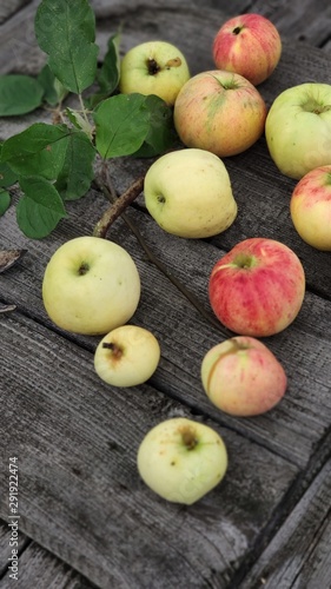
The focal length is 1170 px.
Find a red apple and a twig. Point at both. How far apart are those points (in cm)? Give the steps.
Red apple: at (257, 288), depth ≈ 75.4 cm
Twig: at (165, 269), depth ≈ 82.6 cm
Gap across the image ≈ 6.1 cm
Depth gap = 82.6 - 75.4 = 7.2 cm
Total distance = √(gap across the image² + depth gap²) = √(6.1² + 7.2²) = 9.4 cm
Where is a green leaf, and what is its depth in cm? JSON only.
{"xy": [107, 73], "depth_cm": 92.5}
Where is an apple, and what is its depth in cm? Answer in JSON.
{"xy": [91, 285], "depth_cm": 75.9}
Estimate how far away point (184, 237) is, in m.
0.843
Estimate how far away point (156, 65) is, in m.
0.917
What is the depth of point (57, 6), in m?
0.858
